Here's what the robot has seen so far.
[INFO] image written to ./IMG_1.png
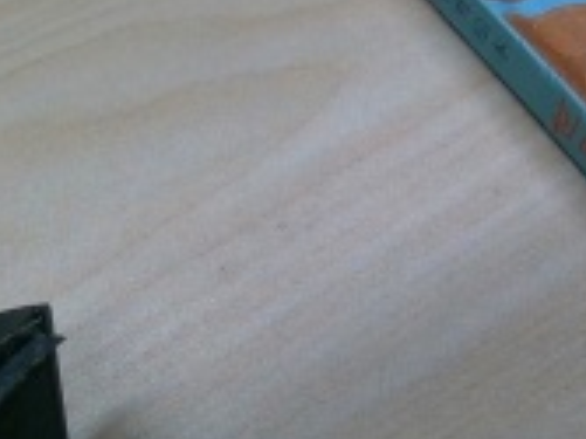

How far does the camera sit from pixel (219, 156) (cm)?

12.4 centimetres

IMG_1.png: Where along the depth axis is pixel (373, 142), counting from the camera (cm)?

12.2 centimetres

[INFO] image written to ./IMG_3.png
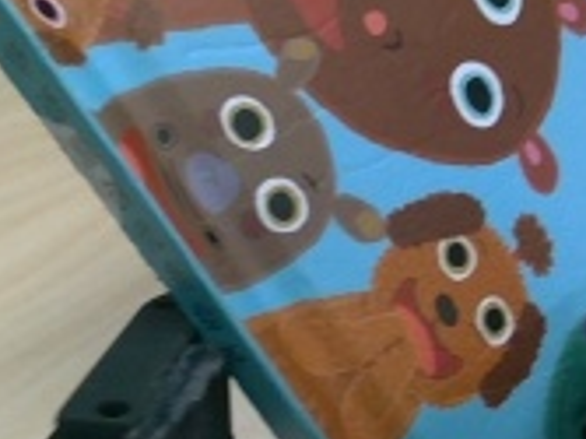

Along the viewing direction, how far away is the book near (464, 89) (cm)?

10.0 centimetres

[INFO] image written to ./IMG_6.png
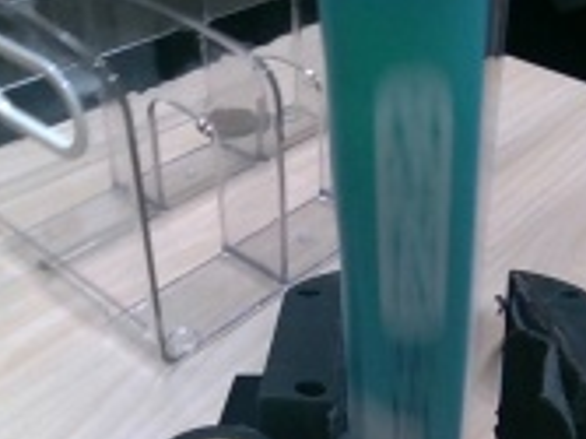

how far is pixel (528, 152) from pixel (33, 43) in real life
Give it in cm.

33.5 centimetres

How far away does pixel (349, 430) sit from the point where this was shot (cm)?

7.5 centimetres

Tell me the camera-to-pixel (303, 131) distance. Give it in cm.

54.6 centimetres

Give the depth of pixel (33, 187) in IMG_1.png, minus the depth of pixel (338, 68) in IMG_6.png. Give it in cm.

6.8 centimetres

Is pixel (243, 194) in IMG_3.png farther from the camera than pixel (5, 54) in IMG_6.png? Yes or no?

no

